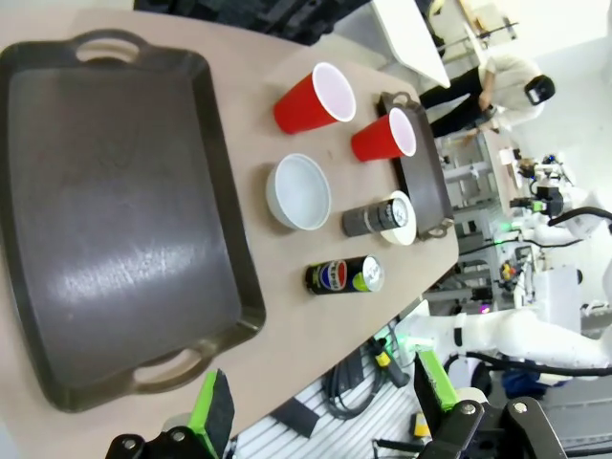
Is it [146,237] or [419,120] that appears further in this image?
[419,120]

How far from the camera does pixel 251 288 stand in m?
0.433

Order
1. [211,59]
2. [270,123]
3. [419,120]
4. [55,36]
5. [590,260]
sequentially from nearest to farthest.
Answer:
[55,36], [211,59], [270,123], [419,120], [590,260]

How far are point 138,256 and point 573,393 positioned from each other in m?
3.622

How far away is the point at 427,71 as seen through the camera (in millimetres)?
1239

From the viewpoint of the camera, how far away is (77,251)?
0.976 ft

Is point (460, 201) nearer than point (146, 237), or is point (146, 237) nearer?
point (146, 237)

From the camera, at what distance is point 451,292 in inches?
96.70

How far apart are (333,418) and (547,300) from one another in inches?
81.75

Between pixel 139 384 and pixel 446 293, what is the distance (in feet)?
8.297

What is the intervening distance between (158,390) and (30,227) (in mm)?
208

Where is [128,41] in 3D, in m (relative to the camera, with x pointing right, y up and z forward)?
(-0.217, 0.237, 0.341)

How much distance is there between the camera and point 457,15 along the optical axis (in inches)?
104.29

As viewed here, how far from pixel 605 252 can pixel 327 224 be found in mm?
3595

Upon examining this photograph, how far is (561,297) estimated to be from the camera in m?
1.951

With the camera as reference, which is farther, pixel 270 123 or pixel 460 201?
pixel 460 201

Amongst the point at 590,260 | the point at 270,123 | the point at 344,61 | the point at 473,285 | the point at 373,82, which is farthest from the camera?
the point at 590,260

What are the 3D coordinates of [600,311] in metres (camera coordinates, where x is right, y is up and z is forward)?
(2.814, -0.730, 2.392)

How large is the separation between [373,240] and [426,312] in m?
0.545

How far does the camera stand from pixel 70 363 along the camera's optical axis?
270 millimetres

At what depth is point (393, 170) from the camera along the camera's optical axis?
0.819 meters

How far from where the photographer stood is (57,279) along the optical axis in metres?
0.277

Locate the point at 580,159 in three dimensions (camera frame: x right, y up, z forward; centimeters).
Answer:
(299.1, 82.2, 285.8)
